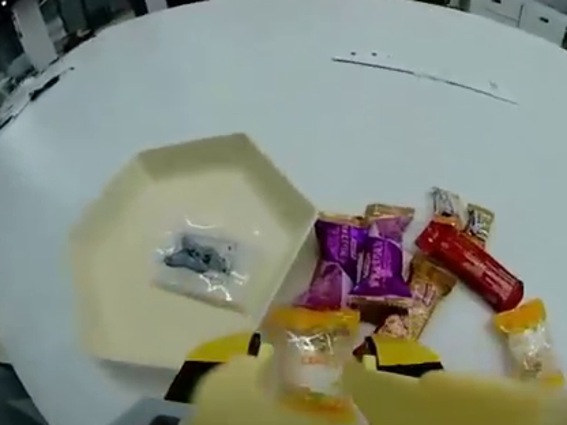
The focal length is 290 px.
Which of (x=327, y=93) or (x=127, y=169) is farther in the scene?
(x=327, y=93)

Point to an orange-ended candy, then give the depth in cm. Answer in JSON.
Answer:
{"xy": [312, 364], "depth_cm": 14.7}

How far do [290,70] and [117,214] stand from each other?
309 millimetres

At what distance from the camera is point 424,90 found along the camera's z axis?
32.5 cm

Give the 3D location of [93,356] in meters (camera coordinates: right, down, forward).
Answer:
(-0.161, 0.118, 0.178)

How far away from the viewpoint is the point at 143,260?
8.71 inches

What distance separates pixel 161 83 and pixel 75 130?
187 millimetres

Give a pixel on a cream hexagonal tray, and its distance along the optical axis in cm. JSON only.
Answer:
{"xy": [121, 282], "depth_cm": 21.0}

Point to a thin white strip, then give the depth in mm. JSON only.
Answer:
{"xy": [421, 78], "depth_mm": 346}

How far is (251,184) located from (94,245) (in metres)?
0.16

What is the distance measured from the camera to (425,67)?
14.37 inches

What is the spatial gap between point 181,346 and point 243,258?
7.8 cm

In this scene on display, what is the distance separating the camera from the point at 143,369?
0.17 metres

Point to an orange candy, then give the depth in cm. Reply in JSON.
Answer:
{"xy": [526, 337], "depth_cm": 12.6}

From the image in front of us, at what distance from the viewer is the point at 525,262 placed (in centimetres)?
17.0

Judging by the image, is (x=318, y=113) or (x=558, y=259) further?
(x=318, y=113)

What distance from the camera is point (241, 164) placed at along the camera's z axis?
0.26m

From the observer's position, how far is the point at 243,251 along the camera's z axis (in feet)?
0.68

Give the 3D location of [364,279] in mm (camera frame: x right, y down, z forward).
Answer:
(50, 43, 172)

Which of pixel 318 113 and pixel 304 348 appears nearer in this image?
pixel 304 348

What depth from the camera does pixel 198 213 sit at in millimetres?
243
